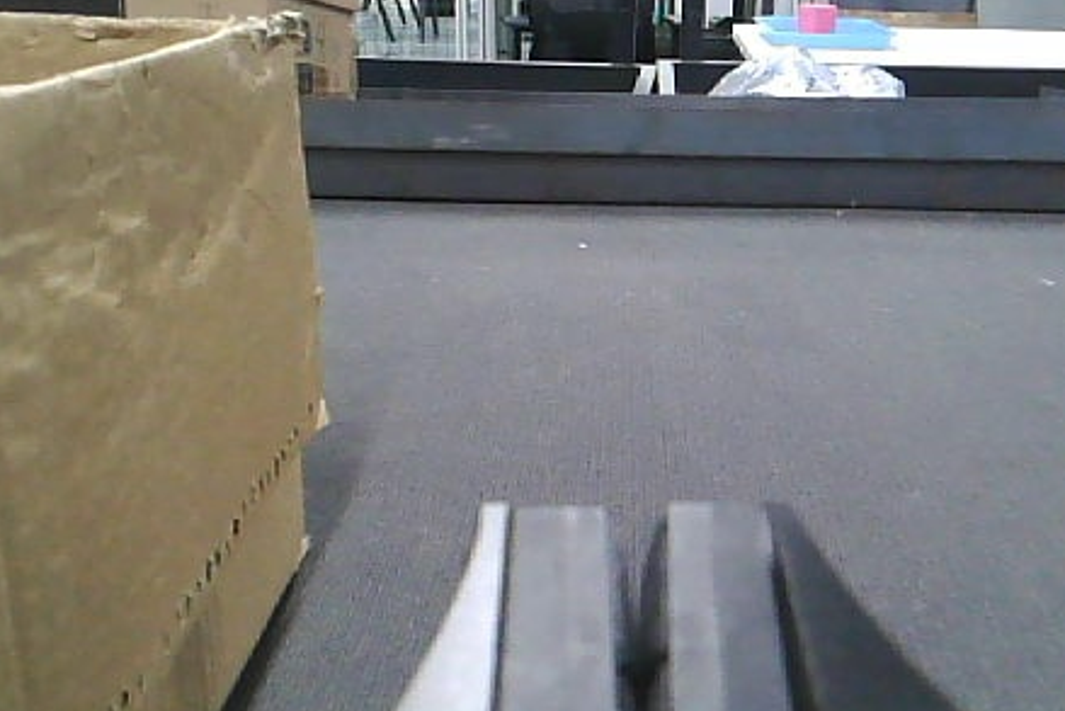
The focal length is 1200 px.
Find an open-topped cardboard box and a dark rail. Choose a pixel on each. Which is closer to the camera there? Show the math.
Open-topped cardboard box: pixel (81, 428), depth ≈ 25.9 cm
Dark rail: pixel (830, 161), depth ≈ 93.3 cm
Comparison: 25.9 < 93.3
Answer: open-topped cardboard box
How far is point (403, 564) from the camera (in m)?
0.445
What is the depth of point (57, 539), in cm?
24.8
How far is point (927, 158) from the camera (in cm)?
92.7
